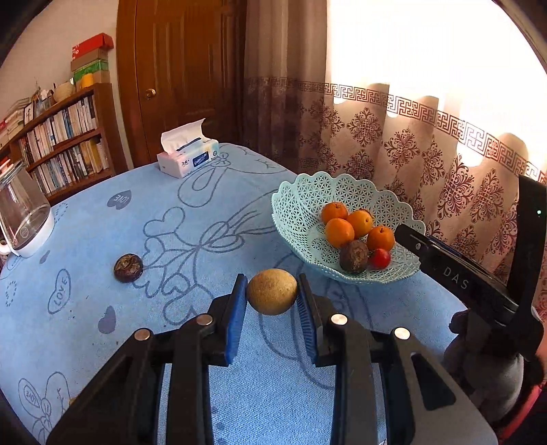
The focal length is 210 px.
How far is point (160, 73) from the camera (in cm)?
89.2
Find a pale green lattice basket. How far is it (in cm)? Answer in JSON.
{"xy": [297, 209], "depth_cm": 30.7}
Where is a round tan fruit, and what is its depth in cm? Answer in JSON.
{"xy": [272, 295], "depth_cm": 10.3}
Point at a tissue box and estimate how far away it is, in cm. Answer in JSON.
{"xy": [187, 158], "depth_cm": 41.3}
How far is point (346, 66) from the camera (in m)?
0.54
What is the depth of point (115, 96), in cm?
83.7
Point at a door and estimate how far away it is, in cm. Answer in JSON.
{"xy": [185, 68], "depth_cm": 93.9}
